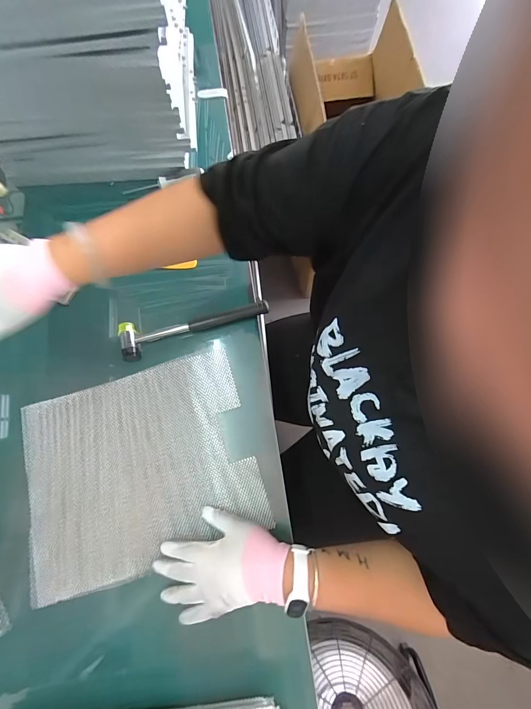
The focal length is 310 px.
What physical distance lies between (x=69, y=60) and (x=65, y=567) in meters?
0.677

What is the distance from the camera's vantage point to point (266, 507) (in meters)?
0.444

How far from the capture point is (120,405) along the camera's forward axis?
1.584 ft

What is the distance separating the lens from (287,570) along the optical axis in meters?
0.358

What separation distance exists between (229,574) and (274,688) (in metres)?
0.223

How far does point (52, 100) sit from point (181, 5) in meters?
0.245

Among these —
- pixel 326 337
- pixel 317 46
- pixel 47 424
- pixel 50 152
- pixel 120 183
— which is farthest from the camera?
pixel 317 46

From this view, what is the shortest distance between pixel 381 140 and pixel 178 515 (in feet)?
1.584

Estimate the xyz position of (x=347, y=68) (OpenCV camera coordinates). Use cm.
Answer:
(23.4, -81.4, 89.0)

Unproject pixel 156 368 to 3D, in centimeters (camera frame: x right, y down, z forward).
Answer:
(-17.0, 2.1, 48.5)

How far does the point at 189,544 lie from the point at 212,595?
0.064 metres

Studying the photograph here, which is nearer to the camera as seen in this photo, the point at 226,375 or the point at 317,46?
the point at 226,375

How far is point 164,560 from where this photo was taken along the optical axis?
16.40 inches

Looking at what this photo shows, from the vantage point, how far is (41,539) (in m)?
0.436

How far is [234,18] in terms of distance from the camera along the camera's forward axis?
2.929 feet

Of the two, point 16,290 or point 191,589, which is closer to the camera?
point 16,290

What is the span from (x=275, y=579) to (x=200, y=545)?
0.104 meters

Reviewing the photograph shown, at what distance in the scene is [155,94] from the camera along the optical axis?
1.493 ft

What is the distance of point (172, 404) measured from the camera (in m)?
0.479

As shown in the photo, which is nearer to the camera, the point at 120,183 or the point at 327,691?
the point at 120,183

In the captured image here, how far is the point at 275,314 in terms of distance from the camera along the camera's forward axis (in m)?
1.277

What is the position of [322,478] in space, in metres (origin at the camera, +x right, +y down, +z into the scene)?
(0.132, 0.285, 0.718)

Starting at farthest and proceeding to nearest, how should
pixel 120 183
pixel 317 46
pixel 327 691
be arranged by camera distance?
pixel 317 46 → pixel 327 691 → pixel 120 183
